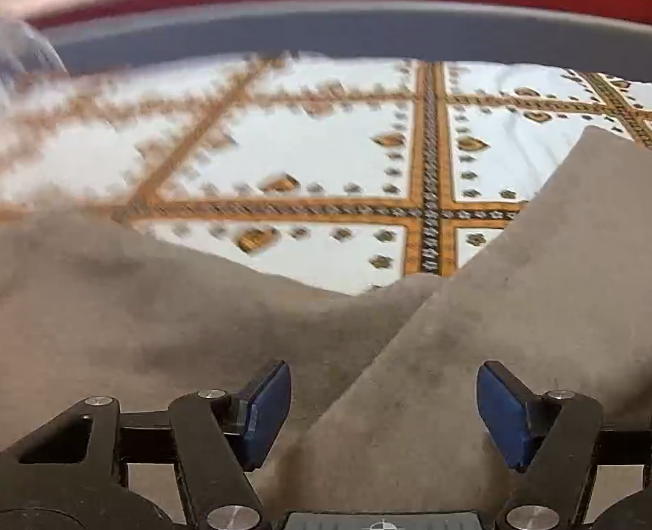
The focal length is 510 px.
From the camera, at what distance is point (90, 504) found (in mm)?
58

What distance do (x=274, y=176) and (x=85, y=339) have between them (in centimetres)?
18.1

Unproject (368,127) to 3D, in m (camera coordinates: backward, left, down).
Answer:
(-0.407, -0.034, -0.113)

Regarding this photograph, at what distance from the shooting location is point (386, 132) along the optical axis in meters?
0.399

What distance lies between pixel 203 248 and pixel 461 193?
6.55 inches

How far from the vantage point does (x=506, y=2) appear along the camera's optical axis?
3.169 feet

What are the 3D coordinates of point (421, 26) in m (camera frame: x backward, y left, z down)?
(-0.987, -0.194, -0.507)

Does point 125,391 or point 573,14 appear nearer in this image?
point 125,391

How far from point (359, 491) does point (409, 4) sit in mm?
1064

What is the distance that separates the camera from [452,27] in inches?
38.46

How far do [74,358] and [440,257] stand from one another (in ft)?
0.647

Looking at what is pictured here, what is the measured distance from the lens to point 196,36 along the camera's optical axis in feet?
3.499

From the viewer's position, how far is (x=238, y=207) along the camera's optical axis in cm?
32.6

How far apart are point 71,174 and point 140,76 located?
256 millimetres

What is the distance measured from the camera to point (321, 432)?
166mm

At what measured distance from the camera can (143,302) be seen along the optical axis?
241 millimetres

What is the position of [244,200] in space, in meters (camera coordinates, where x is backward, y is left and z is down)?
(-0.331, 0.054, -0.042)

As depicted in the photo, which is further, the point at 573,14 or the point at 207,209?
the point at 573,14

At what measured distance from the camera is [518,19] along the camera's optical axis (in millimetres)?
942

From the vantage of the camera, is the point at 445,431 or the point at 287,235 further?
the point at 287,235

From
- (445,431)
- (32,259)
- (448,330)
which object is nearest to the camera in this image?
(445,431)

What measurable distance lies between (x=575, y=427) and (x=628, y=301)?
15.9 centimetres

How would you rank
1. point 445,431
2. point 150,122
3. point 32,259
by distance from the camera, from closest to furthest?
point 445,431 → point 32,259 → point 150,122
